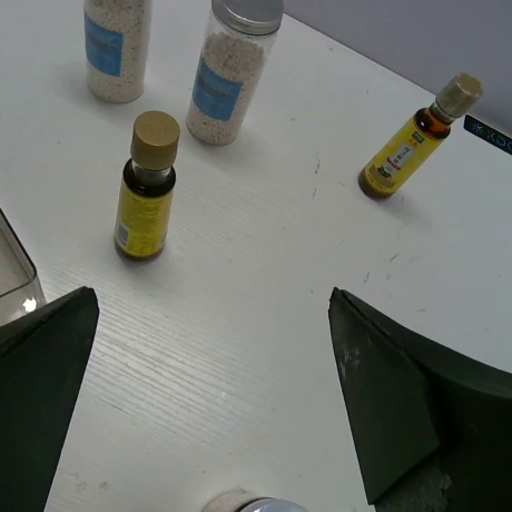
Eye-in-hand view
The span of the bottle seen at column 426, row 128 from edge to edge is 3.6 cm.
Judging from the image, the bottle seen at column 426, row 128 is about 15.3 cm long.
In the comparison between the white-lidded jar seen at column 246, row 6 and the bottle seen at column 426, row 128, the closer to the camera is the white-lidded jar.
